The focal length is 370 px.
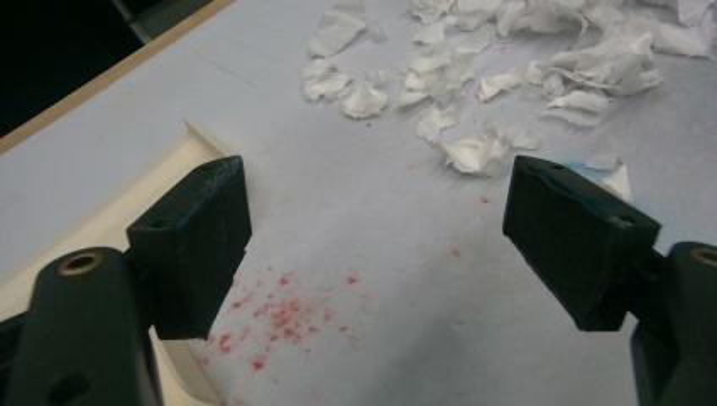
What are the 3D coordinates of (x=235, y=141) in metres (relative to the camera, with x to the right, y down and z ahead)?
(-0.081, -0.041, 0.240)

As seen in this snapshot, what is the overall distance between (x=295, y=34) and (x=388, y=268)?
9.27 inches

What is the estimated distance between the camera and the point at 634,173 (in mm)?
153

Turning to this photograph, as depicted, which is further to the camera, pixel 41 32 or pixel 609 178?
pixel 41 32

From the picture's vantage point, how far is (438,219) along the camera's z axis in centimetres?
16.5

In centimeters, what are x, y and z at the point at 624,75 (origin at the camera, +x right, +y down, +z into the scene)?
(12.7, -6.1, 17.3)

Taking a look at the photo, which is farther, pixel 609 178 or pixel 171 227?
pixel 609 178

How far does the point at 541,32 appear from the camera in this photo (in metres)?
0.22

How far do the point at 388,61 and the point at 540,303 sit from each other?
0.18m

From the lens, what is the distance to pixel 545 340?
0.13 m

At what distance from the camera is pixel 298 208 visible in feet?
0.62

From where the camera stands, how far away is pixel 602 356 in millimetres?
119

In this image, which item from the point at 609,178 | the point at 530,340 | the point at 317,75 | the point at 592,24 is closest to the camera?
the point at 530,340

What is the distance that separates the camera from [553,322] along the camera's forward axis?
0.421ft

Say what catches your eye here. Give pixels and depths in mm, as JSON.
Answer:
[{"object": "dustpan", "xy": [102, 224], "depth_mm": 224}]

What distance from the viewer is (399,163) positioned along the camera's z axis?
0.628ft

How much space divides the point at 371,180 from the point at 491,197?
5.9 cm

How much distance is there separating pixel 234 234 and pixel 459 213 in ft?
0.34
